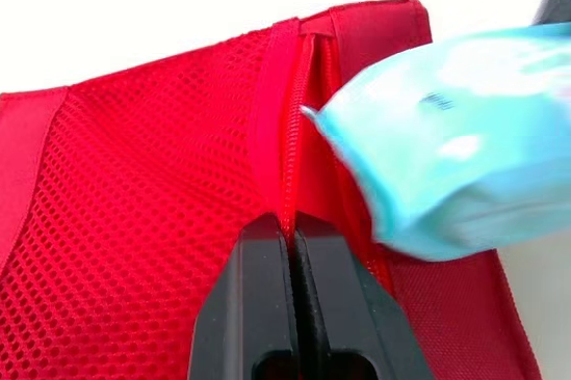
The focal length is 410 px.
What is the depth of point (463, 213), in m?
0.083
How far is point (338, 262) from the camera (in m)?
0.071
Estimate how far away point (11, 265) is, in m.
0.137
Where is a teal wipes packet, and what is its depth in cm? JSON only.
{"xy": [452, 133], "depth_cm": 8.2}
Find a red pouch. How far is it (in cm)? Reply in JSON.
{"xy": [122, 181], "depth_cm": 13.7}
